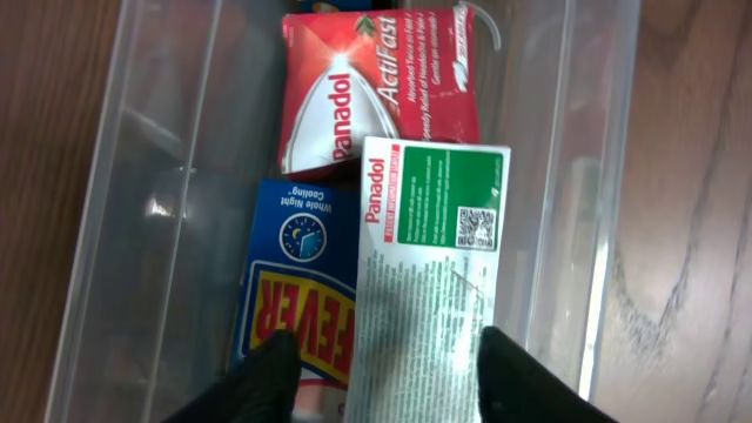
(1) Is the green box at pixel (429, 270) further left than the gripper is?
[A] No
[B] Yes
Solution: A
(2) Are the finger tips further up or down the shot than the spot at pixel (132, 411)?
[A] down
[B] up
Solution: B
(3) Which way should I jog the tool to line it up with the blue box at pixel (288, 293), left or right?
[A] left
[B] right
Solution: A
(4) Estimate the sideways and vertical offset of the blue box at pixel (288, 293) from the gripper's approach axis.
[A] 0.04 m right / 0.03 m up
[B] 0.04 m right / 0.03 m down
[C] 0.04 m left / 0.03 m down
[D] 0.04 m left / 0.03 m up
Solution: C
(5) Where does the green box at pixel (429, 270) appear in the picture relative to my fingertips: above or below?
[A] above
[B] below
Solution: A
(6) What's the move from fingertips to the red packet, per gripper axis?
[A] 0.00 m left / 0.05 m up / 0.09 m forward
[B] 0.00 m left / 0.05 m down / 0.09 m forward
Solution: A
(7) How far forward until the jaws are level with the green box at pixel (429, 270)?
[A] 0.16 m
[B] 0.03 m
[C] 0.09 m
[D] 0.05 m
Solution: B
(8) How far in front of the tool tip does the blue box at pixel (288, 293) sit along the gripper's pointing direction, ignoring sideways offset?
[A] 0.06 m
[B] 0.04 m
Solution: A
